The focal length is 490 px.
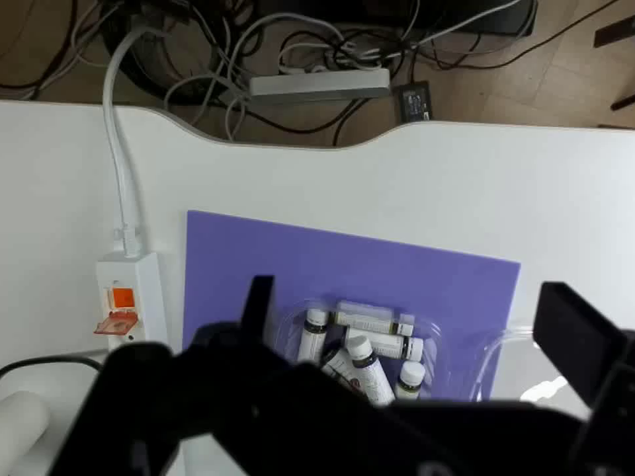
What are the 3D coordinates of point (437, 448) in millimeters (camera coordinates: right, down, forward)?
(18, 32, 74)

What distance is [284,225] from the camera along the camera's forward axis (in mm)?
476

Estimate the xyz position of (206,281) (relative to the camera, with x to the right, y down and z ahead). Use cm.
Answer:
(-11.5, 4.5, 50.6)

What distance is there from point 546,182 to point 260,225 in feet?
0.873

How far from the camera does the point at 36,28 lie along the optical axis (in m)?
1.415

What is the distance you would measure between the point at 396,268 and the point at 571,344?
0.331 metres

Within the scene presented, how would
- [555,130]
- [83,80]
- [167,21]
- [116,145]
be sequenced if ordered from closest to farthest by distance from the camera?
[555,130] → [116,145] → [167,21] → [83,80]

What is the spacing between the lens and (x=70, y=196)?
1.653 ft

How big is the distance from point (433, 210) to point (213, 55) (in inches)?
43.34

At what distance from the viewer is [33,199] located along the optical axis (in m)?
0.512

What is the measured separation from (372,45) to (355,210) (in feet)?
3.166

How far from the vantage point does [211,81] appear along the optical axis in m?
1.375

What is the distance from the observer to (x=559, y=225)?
17.22 inches

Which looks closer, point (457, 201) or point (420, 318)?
point (457, 201)

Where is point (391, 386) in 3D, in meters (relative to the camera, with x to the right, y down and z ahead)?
(0.075, 0.150, 0.488)

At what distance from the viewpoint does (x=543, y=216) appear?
43.7cm

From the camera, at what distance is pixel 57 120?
0.483 meters

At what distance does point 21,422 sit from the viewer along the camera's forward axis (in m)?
0.553

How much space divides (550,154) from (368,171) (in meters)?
0.158

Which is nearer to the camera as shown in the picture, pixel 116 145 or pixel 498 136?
pixel 498 136

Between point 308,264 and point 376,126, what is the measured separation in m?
0.948

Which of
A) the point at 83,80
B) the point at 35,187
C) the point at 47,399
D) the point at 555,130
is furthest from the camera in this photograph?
the point at 83,80

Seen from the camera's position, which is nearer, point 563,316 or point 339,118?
point 563,316
